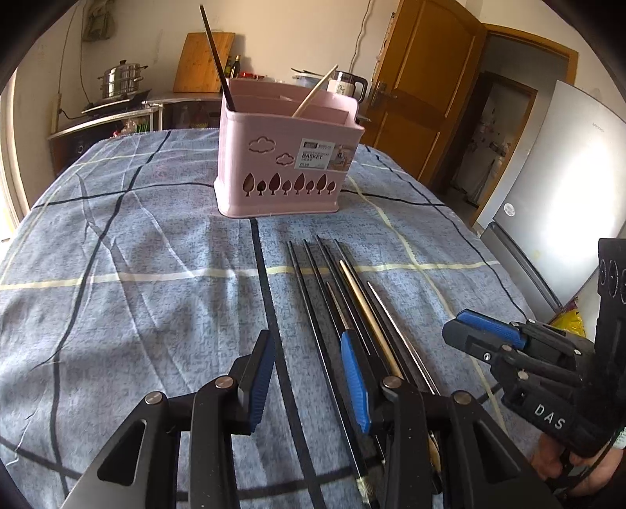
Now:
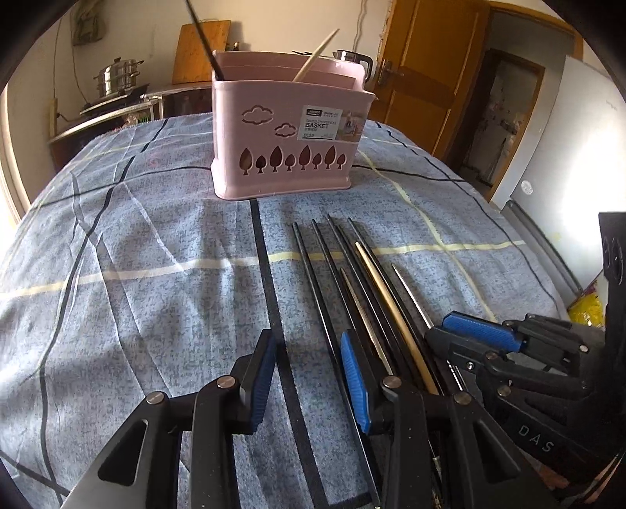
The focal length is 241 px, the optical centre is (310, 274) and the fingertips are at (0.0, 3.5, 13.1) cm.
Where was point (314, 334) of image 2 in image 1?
[304, 333]
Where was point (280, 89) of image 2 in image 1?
[282, 123]
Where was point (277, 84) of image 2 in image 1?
[280, 119]
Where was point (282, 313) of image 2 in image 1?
[278, 315]
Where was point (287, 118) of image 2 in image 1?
[287, 149]
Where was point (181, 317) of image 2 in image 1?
[193, 316]
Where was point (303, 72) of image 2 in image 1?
[303, 107]
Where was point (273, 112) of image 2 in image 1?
[275, 143]
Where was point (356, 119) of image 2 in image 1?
[346, 151]
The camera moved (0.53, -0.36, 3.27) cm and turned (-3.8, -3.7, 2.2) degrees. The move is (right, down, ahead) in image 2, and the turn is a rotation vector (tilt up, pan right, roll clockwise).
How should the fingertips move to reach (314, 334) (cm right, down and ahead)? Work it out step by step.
Same point in image 1: (304, 333)
Lens distortion: small
Without the rotation = (304, 333) rotated by (3.8, 3.7, -2.2) degrees = (321, 316)
Disparity in y = 316 − 334 = -18 px
Pixels from centre = 316 − 274 = 42 px
Depth = (focal length × move down − pixels from centre × move ahead) ÷ disparity = (241 × (-0.36) − 42 × 3.27) ÷ (-18) = (-86.76 − 137.34) ÷ (-18) = -224.1 ÷ (-18) = 12.4 cm
Right of the camera = (x − centre x) × depth ÷ focal length = (314 − 310) × 12.4 ÷ 241 = 0.2 cm
Down from the camera = (y − centre y) × depth ÷ focal length = (334 − 274) × 12.4 ÷ 241 = 3.1 cm
From the fingertips = (right, down, depth) − fingertips = (0.2, 3.1, 12.4) − (0.0, 3.5, 13.1) = (0.2, -0.4, -0.7) cm
Between the fingers? yes
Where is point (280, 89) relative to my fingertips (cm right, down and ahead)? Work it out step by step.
Same point in image 1: (282, 123)
Lens distortion: too large to triangulate
Depth by eye ≈ 14.6 cm
Right of the camera ≈ -2.3 cm
Down from the camera ≈ -14.4 cm
From the fingertips = (right, down, depth) − fingertips = (-2.3, -14.4, 14.6) − (0.0, 3.5, 13.1) = (-2.3, -17.9, 1.5) cm
Between the fingers? no
